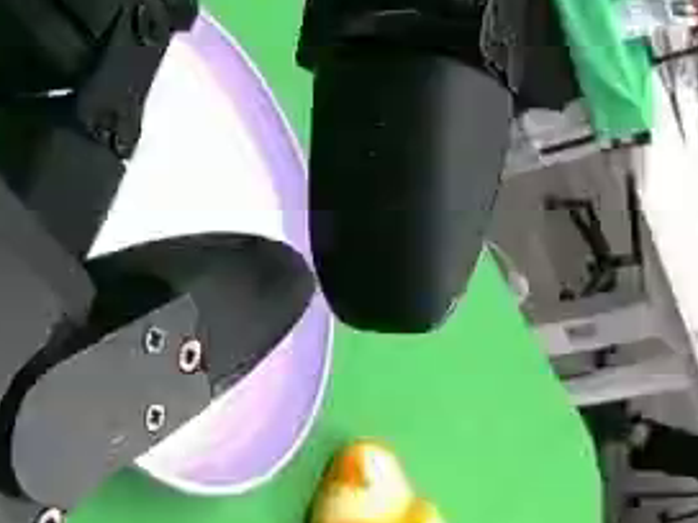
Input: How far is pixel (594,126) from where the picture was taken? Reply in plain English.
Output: Pixel (594,126) lies at roughly 108.5 centimeters from the camera.
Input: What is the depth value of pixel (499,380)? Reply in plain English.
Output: Measured from the camera, pixel (499,380) is 71.3 centimeters away.
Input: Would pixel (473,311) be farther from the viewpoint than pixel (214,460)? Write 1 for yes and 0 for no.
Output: 1
